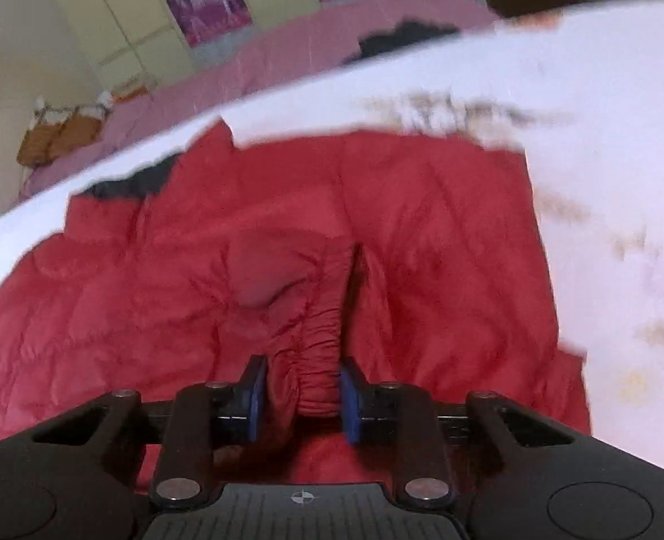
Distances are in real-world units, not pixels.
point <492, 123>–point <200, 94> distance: 135.9 centimetres.
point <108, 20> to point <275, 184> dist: 229.4 centimetres.
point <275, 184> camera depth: 24.6 centimetres.
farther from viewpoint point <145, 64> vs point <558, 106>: Point <145, 64>.
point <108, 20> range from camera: 176.2 centimetres.
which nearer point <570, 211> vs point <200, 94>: Point <570, 211>.
